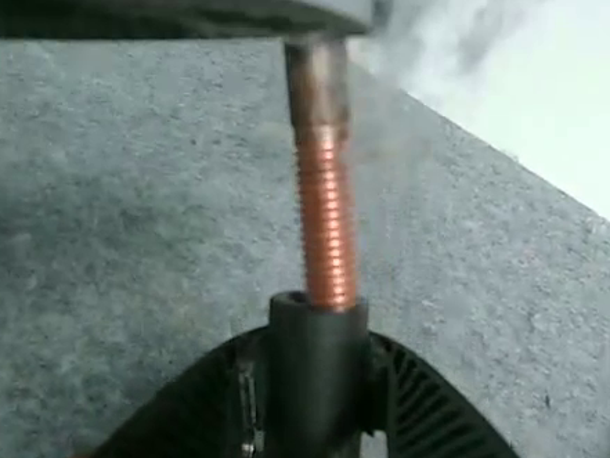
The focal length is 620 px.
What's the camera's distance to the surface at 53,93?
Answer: 370 mm
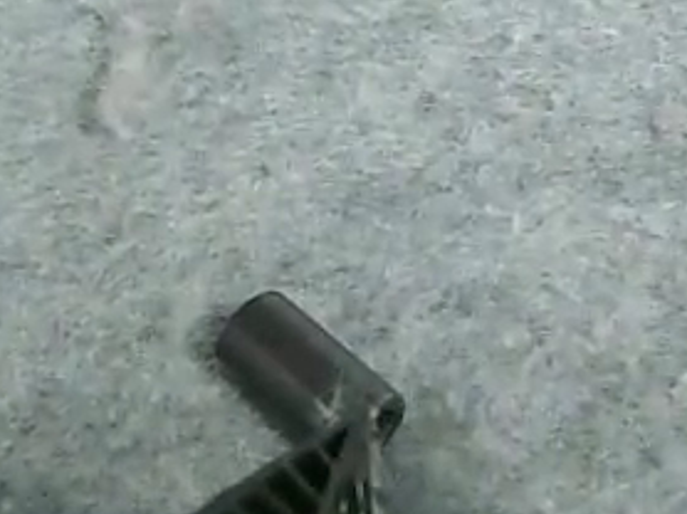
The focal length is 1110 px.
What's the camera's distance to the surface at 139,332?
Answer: 226 mm
